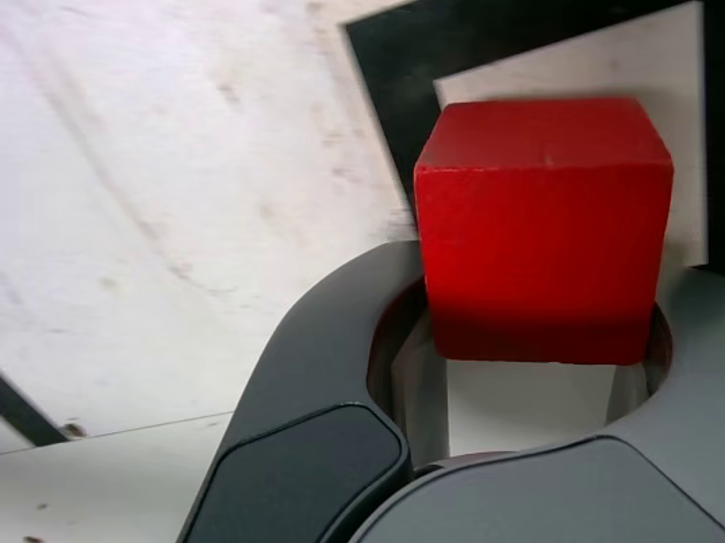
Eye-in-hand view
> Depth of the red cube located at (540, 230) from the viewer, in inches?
3.4 inches
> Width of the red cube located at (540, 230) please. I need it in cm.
4.0 centimetres
